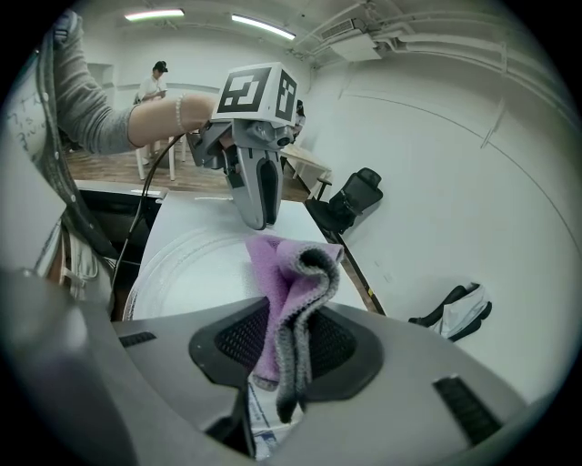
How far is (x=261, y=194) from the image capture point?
6.45 inches

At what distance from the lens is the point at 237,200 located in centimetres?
15.5

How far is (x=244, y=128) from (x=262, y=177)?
7.9cm

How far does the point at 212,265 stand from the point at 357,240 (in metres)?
2.00

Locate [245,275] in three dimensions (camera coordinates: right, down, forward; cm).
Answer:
(-5.1, 4.9, 14.4)

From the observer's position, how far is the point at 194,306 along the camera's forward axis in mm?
100

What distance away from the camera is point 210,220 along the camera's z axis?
0.17 m

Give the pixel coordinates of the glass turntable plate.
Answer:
(177, 268)

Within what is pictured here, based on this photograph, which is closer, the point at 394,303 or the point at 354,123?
the point at 394,303

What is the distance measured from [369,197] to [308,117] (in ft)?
9.63

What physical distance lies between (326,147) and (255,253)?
2.94m

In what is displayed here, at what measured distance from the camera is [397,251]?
52.57 inches

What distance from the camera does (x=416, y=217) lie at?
1160 millimetres

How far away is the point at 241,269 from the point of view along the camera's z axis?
0.15 m

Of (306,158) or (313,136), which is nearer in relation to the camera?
(306,158)

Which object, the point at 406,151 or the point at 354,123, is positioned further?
the point at 354,123

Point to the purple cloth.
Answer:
(284, 274)

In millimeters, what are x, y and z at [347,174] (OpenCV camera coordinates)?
(892, -907, 2000)

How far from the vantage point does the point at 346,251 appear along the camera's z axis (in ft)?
6.62
